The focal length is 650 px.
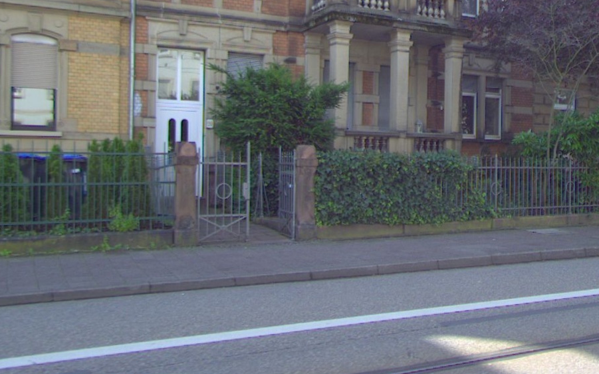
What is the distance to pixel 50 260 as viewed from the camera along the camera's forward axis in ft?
29.7

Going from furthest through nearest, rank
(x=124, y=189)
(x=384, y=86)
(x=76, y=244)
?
1. (x=384, y=86)
2. (x=124, y=189)
3. (x=76, y=244)

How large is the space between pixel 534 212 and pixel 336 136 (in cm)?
511

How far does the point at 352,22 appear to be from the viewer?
16.4m

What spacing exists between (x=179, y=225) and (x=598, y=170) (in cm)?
949

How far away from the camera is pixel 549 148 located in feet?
44.8

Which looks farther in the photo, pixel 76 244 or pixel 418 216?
pixel 418 216

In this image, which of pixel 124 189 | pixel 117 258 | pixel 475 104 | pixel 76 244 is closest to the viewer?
pixel 117 258

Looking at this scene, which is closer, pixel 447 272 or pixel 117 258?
pixel 447 272

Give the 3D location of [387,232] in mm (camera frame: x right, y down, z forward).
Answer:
(1615, 788, 11749)

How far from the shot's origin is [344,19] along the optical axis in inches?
621

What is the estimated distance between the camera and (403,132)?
16643mm

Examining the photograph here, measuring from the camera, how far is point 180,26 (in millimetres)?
16411

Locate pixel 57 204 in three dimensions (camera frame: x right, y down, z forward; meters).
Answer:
(-3.58, 0.25, 10.53)

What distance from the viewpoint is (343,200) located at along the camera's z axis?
11.5 m

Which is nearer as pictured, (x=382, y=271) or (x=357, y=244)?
(x=382, y=271)

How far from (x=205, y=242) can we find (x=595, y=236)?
6.73 meters

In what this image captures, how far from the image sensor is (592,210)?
1408 cm

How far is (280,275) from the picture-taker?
27.9ft

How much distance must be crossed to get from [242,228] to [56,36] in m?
7.27

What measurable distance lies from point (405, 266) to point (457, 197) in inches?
160

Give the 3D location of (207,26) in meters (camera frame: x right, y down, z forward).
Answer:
(-2.24, -3.87, 16.70)

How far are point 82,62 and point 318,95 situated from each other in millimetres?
5553
